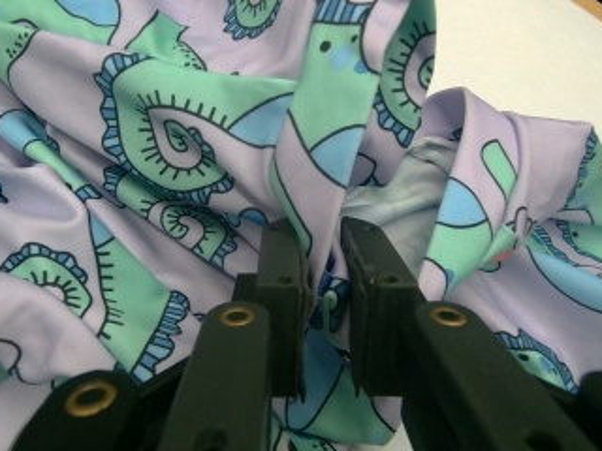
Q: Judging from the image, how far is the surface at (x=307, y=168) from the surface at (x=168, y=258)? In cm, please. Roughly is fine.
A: 4 cm
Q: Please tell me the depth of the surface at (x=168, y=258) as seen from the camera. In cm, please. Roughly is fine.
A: 10 cm
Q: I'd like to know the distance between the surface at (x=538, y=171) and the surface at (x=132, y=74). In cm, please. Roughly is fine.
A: 12 cm
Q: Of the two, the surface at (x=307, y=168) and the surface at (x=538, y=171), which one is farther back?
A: The surface at (x=538, y=171)
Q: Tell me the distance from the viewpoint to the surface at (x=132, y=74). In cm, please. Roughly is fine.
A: 10 cm
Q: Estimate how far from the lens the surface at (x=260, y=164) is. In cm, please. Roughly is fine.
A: 10 cm
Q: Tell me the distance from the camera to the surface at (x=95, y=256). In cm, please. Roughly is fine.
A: 10 cm
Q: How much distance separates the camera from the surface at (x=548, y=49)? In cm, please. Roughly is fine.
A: 28 cm
